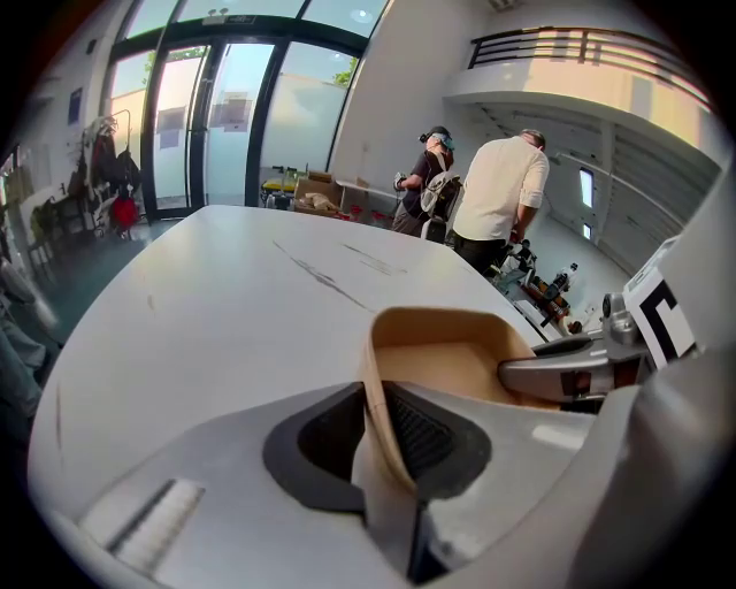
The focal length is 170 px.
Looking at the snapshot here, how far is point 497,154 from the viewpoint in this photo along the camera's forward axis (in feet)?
2.104

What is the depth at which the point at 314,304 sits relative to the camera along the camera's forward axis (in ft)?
0.578

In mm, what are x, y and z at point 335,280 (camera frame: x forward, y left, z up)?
(218, 46, 21)

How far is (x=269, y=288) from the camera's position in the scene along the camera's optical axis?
0.172 metres

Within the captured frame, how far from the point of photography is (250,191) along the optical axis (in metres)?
1.738

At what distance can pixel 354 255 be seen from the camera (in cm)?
28.2

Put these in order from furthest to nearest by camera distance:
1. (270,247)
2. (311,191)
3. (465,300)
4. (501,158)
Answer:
(311,191) → (501,158) → (465,300) → (270,247)

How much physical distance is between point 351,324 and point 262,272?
12.6cm

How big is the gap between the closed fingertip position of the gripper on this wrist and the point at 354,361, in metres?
0.037

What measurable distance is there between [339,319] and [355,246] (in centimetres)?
18.2

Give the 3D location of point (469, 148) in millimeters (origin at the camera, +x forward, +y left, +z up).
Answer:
(1963, -1521, 2288)

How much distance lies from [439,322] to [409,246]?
30.0cm

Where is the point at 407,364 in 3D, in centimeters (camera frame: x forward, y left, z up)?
(13.6, -3.0, -5.6)

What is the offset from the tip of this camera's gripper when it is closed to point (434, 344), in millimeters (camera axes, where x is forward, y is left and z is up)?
(42, -50, 9)

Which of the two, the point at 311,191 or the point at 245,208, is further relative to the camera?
the point at 311,191

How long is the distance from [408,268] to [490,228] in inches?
31.20

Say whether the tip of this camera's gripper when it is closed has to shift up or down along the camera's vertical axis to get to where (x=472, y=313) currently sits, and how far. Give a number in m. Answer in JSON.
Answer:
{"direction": "up", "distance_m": 0.038}

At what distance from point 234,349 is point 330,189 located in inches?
76.54

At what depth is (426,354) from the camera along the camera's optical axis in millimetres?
145

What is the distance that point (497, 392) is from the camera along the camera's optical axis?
0.132m

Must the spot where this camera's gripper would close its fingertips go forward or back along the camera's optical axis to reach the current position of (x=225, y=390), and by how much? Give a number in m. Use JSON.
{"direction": "back", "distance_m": 0.021}

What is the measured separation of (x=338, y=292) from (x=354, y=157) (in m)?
2.261

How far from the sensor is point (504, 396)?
0.130 m

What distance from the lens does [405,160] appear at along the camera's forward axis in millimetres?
1909

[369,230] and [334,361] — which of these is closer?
[334,361]

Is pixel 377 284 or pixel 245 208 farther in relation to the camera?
pixel 245 208

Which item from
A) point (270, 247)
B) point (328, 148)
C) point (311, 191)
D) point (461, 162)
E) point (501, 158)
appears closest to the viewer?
point (270, 247)
